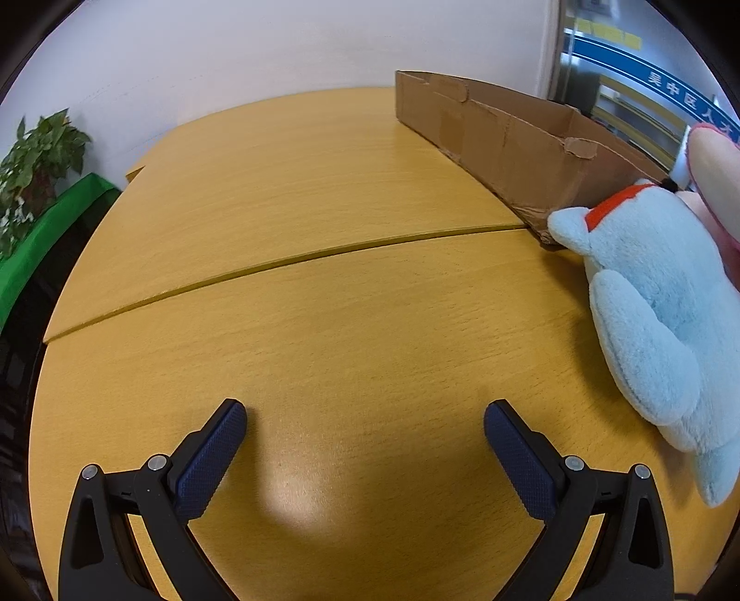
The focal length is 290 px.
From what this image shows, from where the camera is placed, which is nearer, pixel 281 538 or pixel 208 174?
pixel 281 538

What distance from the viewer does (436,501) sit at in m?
0.095

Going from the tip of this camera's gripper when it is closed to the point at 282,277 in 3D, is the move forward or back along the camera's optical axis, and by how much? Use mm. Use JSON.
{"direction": "forward", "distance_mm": 35}

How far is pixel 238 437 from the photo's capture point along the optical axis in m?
0.099

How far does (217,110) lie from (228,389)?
0.944m

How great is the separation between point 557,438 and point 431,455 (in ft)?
0.213

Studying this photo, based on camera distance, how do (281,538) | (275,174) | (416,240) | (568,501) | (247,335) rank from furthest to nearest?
1. (275,174)
2. (416,240)
3. (247,335)
4. (281,538)
5. (568,501)

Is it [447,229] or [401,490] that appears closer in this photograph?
[401,490]

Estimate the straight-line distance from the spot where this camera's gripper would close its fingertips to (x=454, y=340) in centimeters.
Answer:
5.2

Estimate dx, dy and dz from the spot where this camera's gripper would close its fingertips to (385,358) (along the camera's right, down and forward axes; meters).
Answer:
(0.010, -0.016, 0.003)

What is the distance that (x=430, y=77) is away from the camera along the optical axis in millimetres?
221

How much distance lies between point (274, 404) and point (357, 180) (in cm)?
20.1

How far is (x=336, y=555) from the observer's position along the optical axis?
81 mm

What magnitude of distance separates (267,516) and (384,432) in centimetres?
6.2

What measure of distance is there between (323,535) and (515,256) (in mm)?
200

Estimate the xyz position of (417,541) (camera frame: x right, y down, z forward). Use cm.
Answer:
(2.0, 8.7, 8.5)

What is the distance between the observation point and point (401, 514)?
0.302ft

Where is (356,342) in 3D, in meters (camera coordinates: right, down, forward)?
(-0.005, 0.012, 0.139)

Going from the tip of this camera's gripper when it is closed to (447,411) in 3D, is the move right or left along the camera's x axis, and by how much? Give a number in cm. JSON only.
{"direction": "right", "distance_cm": 3.6}

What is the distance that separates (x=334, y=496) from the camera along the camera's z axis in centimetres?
9.7

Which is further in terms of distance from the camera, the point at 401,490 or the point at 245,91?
the point at 245,91

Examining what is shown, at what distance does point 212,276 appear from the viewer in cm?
16.7

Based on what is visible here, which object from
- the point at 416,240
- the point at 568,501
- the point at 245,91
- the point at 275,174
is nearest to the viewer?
the point at 568,501

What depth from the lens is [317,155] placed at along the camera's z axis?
275 millimetres

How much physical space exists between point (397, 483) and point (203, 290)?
156 millimetres

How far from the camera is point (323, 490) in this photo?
98 mm

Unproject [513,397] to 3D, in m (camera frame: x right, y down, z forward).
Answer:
(0.071, 0.038, 0.120)
